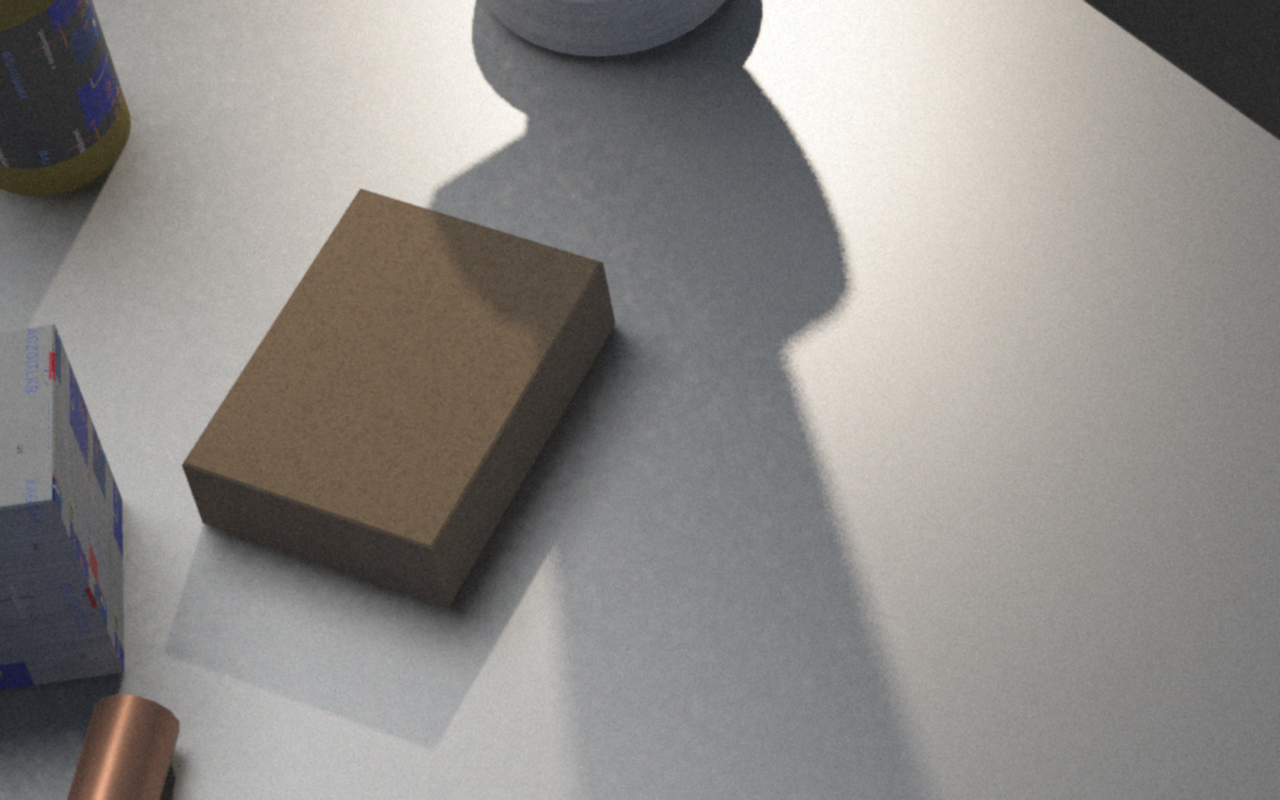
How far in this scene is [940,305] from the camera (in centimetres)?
129.8

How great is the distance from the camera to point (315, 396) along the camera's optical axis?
1263mm

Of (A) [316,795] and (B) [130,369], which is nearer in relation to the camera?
(A) [316,795]

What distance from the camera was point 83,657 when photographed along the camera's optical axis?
1240 millimetres

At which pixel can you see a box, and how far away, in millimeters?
(401, 396), 1259 millimeters

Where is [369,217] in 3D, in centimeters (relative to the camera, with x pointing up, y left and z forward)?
(5.9, 8.8, 130.5)

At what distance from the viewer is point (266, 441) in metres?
1.255

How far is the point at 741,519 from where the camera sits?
1.256m

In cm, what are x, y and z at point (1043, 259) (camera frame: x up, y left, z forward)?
(4.6, -13.1, 130.4)

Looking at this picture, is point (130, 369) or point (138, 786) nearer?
point (138, 786)

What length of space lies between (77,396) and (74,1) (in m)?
0.156

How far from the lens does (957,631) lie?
1222 millimetres

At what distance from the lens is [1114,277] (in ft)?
4.252

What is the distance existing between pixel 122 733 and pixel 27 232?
0.755 ft

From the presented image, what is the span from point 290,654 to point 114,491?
3.27 inches

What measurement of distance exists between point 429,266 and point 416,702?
0.148m

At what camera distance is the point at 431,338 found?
4.172 feet
